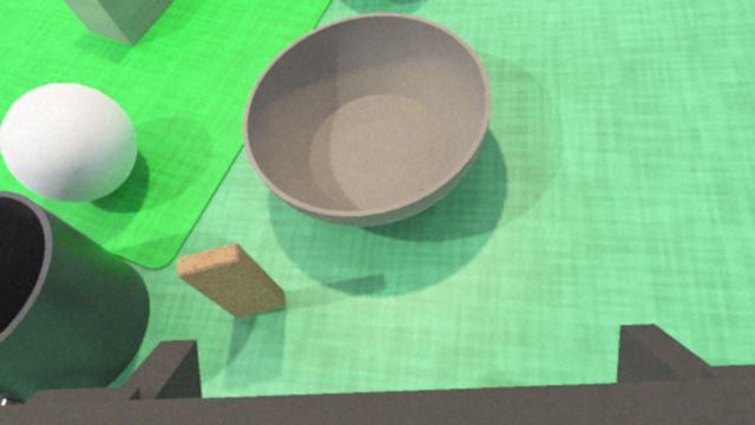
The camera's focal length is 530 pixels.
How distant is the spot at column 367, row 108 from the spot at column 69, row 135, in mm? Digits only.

136

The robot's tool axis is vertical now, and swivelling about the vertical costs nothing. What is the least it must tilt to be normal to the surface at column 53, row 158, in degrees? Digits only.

52

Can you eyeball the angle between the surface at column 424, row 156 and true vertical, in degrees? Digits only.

90

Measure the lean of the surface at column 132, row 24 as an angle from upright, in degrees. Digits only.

0

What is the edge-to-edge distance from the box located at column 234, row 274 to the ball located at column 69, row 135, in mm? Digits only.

81

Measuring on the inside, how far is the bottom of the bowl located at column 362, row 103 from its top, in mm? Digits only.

34

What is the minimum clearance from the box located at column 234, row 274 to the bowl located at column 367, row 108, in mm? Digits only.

26

